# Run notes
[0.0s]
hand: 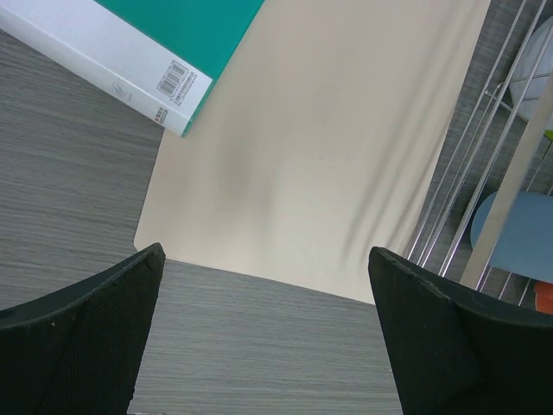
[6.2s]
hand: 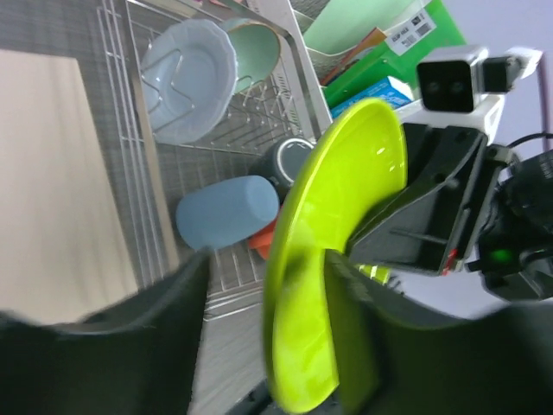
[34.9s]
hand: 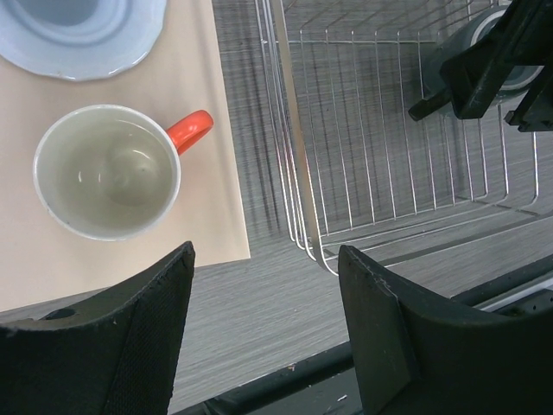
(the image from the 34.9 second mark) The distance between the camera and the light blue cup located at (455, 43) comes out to 327 mm.
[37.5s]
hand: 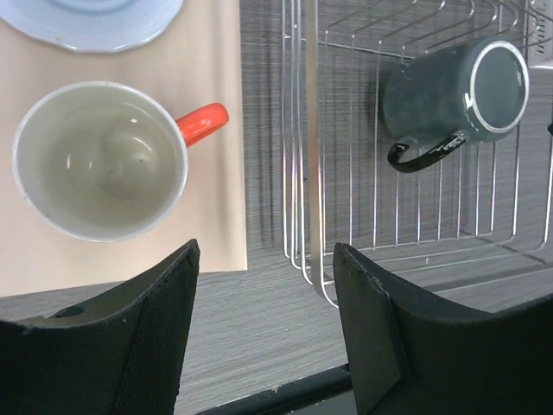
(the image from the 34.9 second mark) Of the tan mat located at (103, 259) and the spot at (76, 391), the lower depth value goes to the spot at (76, 391).
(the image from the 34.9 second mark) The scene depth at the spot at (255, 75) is 341 mm.
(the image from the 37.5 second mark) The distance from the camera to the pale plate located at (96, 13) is 241 mm.
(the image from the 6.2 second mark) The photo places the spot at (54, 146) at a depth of 333 mm.
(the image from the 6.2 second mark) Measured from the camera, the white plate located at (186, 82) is 388 mm away.
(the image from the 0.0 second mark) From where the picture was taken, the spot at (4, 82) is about 228 mm away.
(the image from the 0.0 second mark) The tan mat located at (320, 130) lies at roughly 287 mm from the camera.
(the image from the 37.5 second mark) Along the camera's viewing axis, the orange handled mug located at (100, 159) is 257 mm out.
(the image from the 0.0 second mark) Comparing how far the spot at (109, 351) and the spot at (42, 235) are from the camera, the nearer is the spot at (109, 351).
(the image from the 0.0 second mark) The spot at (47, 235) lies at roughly 249 mm from the camera.
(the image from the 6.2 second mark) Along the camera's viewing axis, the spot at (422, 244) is 228 mm out.
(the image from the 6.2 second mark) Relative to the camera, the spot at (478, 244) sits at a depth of 303 mm.
